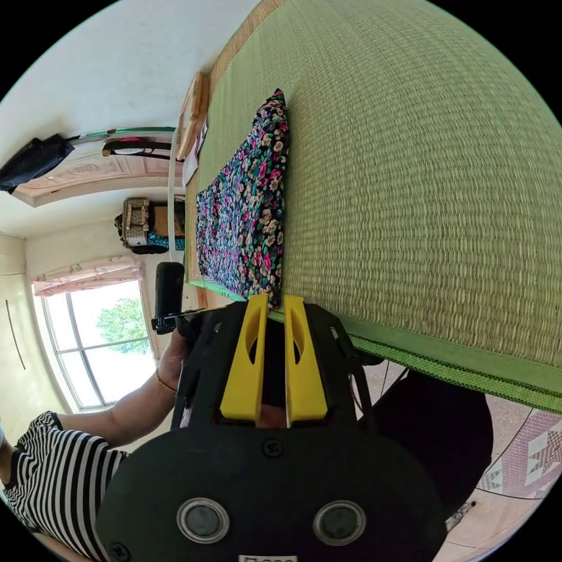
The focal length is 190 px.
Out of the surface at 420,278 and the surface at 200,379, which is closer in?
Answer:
Of the surface at 420,278 and the surface at 200,379, the lower depth value goes to the surface at 200,379.
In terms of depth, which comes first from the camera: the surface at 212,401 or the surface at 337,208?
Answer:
Of the surface at 212,401 and the surface at 337,208, the lower depth value goes to the surface at 212,401.
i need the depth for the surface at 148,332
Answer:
The distance from the camera to the surface at 148,332 comes out to 1949 millimetres.
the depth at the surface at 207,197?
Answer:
Measured from the camera, the surface at 207,197 is 349 millimetres away.
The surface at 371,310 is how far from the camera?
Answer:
The surface at 371,310 is at a depth of 120 millimetres.
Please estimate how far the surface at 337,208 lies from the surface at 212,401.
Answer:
The surface at 337,208 and the surface at 212,401 are 149 millimetres apart.
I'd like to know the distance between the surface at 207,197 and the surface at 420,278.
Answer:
Taking depth into account, the surface at 207,197 and the surface at 420,278 are 380 millimetres apart.
